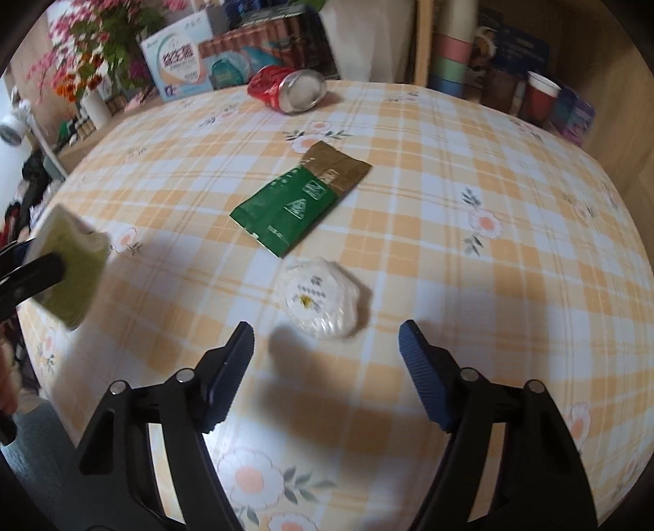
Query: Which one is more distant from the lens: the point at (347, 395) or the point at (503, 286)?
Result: point at (503, 286)
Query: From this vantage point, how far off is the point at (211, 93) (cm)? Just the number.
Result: 38.9
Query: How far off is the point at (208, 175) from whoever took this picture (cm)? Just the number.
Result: 22.1
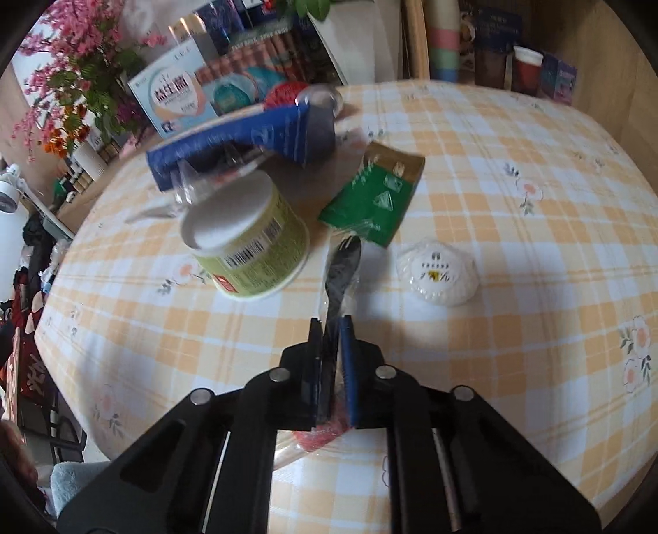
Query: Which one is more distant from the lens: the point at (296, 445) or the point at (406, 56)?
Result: point at (406, 56)
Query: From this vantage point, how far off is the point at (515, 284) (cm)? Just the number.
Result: 13.3
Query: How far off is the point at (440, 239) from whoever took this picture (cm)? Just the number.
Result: 16.4
